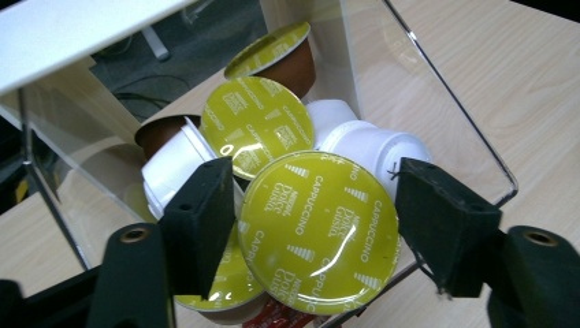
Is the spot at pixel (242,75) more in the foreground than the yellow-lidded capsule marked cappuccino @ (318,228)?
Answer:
No
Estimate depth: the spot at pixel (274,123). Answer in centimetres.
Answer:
Roughly 13.8 centimetres from the viewpoint.
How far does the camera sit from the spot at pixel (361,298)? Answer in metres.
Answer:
Close to 0.085 metres.
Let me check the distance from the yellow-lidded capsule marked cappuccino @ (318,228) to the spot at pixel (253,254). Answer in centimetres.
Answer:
2.0 centimetres or so.
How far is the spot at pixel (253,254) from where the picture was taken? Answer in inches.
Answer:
About 3.3 inches from the camera.
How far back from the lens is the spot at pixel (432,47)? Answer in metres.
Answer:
About 0.415 metres from the camera.
